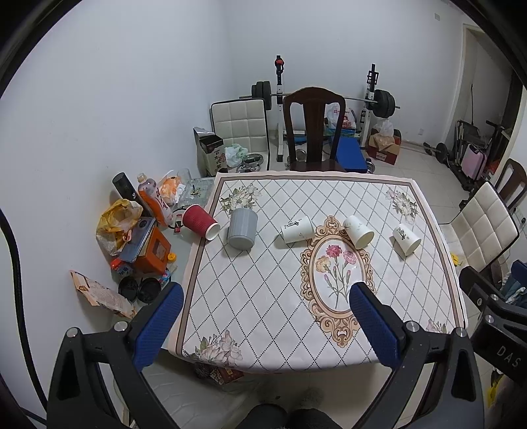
Q: Where in the image can you see a grey cup?
A: <242, 228>
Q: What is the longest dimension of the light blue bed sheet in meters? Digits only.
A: can't see any light blue bed sheet
Q: Give a pixel on a dark wooden chair, and its distance along the optical axis in meters.
A: <313, 129>, 1.201 metres
Q: Is there a red ribbed cup in view?
A: yes
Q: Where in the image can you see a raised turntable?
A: no raised turntable visible
